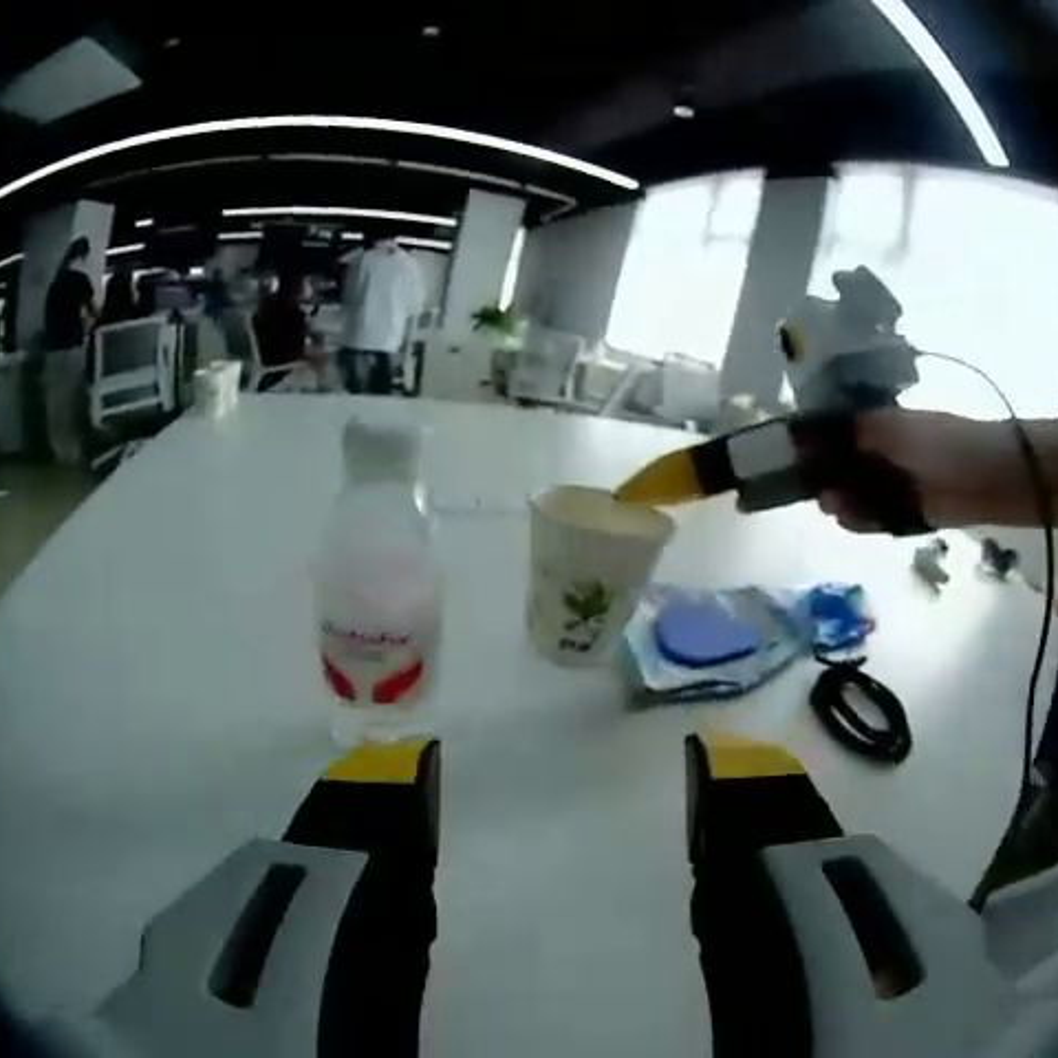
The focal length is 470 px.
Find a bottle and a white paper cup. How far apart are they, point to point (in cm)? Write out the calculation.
Bottle: pixel (380, 571), depth ~ 15.6 cm
White paper cup: pixel (596, 545), depth ~ 19.7 cm
Difference in the image plane ~ 7.9 cm
Depth difference = 19.7 - 15.6 = 4.1 cm
Total distance = sqrt(difference in the image plane**2 + depth difference**2) = sqrt(7.9**2 + 4.1**2) = 8.9 cm
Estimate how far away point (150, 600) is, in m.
0.26
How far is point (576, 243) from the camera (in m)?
4.84
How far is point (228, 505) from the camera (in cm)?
41.4
